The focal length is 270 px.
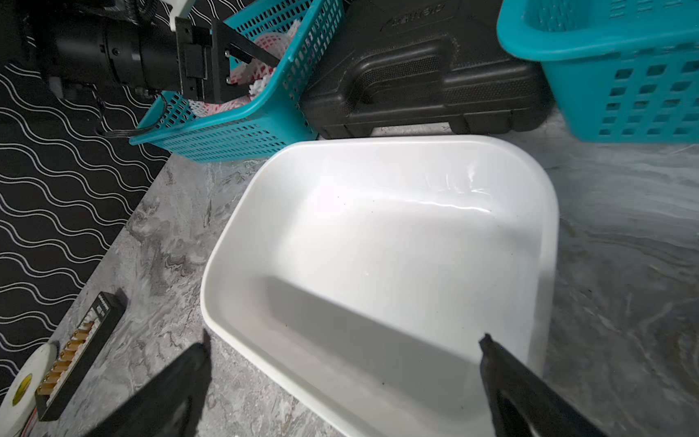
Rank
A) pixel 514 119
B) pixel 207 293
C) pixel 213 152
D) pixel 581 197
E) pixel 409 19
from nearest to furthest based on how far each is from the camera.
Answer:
1. pixel 581 197
2. pixel 514 119
3. pixel 207 293
4. pixel 409 19
5. pixel 213 152

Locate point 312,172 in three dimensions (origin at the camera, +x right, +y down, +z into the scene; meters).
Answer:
(-0.038, -0.044, 0.278)

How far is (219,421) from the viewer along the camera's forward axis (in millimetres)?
248

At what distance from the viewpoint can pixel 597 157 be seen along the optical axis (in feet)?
0.615

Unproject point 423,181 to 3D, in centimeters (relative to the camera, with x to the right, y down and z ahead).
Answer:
(5.8, -2.8, 21.5)

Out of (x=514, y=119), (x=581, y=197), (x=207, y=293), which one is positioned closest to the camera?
(x=581, y=197)

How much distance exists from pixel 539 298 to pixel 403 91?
209 mm

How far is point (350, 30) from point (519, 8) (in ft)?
0.701

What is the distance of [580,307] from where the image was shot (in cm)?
16.0

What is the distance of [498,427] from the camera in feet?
0.291

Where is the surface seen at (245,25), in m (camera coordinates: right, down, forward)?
(-0.182, -0.314, 0.460)

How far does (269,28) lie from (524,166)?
466mm

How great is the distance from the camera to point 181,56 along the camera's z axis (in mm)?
257

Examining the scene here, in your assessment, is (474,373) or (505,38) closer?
(505,38)

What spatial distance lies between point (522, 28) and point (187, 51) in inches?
10.99

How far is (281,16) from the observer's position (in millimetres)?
421

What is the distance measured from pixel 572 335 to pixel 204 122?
1.201ft

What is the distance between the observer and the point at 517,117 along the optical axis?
20.7 centimetres

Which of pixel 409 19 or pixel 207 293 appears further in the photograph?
pixel 409 19

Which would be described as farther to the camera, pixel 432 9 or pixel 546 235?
pixel 432 9

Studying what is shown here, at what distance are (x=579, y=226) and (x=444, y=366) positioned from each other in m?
0.120

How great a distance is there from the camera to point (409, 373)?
0.190 m

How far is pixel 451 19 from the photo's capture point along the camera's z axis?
0.224 meters
